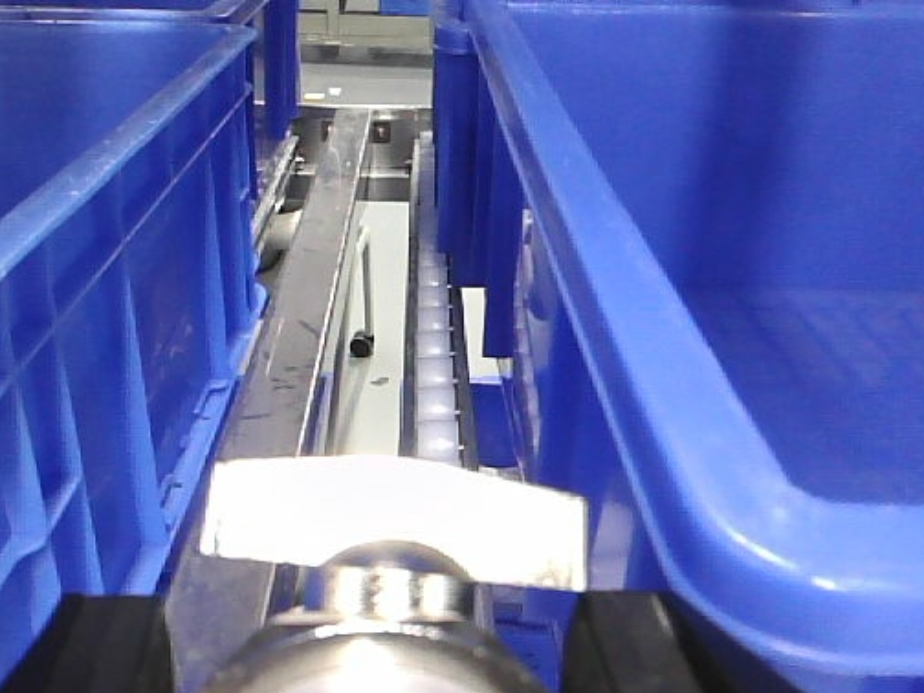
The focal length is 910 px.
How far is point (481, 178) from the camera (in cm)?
50.5
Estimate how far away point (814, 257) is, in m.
0.549
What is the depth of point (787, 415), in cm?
44.8
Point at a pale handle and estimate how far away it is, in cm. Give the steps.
Position in the image: (395, 521)
Endpoints: (207, 497), (585, 534)
Apparent size = √((585 - 207)² + (534 - 497)²) = 380 px
True size ≈ 4.8 cm
Depth = focal length · true size / apparent size = 910 · 4.8 / 380 = 11.5 cm
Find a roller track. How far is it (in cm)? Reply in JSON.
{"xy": [428, 349], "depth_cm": 47.6}
